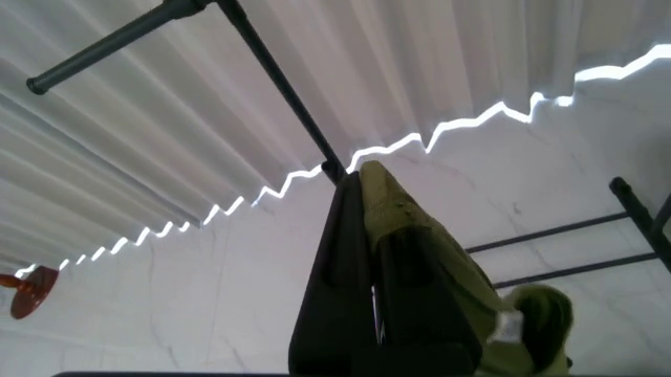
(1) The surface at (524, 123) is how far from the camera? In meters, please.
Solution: 1.42 m or so.
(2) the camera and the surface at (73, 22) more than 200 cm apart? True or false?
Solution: false
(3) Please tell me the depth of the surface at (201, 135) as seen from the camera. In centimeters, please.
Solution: Depth: 149 cm.
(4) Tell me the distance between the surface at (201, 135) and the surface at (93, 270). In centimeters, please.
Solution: The distance is about 134 cm.
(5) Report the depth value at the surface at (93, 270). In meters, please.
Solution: Somewhere near 2.12 m.
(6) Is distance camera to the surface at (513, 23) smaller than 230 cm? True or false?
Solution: true
